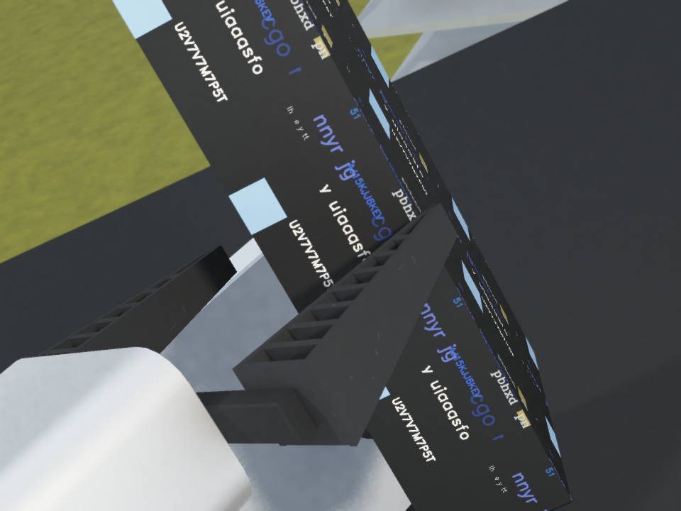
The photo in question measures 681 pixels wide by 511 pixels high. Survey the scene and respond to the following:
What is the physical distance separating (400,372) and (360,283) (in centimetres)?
4.3

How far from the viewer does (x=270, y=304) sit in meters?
0.513

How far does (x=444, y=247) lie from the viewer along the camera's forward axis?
1.003ft

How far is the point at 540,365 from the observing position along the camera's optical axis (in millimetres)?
668

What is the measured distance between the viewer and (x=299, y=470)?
0.543 metres

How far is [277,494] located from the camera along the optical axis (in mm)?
535

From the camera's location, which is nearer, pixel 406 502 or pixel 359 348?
pixel 359 348

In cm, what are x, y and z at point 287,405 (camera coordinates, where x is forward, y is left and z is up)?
(25.4, 1.1, -3.0)

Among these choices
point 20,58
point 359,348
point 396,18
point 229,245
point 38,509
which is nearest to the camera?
point 38,509

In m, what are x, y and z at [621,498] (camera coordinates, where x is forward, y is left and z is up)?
(0.574, -0.128, -0.111)

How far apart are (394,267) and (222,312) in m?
0.219

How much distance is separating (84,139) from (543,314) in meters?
2.850

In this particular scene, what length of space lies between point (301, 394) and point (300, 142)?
73 millimetres

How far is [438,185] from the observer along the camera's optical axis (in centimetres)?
38.1

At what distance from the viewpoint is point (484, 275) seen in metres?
0.389

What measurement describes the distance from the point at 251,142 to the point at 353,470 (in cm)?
29.5

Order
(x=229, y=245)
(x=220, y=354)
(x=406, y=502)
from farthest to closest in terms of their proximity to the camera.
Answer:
(x=229, y=245) → (x=406, y=502) → (x=220, y=354)

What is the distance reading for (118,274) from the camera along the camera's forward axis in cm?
88.8

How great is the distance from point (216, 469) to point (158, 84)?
11.112 ft

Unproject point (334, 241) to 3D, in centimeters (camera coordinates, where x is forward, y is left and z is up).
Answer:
(31.2, 0.1, 0.3)

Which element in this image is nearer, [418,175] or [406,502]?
[418,175]

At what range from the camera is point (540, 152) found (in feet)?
2.783
